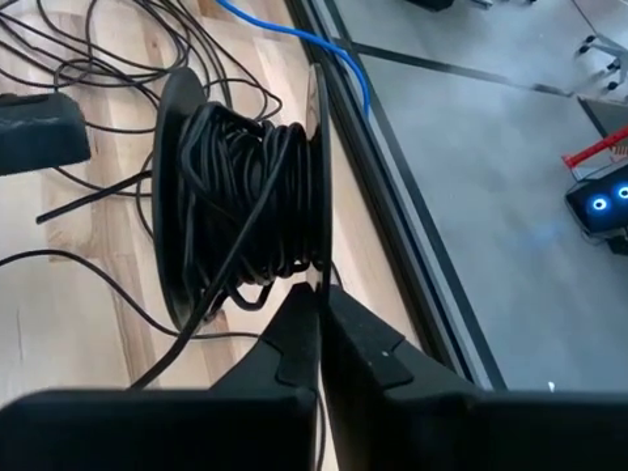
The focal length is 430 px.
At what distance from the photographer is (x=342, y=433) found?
0.082 metres

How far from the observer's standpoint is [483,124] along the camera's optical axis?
90.19 inches

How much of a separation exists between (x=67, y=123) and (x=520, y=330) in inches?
74.31

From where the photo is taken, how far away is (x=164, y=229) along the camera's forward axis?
97 mm

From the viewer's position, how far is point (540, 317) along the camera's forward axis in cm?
184.5

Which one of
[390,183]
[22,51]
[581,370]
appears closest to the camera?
[22,51]

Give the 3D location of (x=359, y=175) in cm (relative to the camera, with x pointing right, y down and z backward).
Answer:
(3.6, -4.9, -35.2)

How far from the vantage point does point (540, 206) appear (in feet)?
7.367

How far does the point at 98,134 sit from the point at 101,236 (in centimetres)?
6.9

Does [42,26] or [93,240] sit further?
[42,26]

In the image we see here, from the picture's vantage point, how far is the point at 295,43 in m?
0.385

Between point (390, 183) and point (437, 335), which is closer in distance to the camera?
point (437, 335)

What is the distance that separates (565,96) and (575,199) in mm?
1070

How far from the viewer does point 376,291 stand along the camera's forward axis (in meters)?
0.311

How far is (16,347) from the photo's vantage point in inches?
7.15

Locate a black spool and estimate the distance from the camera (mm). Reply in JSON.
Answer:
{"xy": [240, 208], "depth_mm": 103}

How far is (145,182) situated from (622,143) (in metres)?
3.237

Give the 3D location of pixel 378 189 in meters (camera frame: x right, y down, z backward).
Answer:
(0.050, -0.037, -0.336)
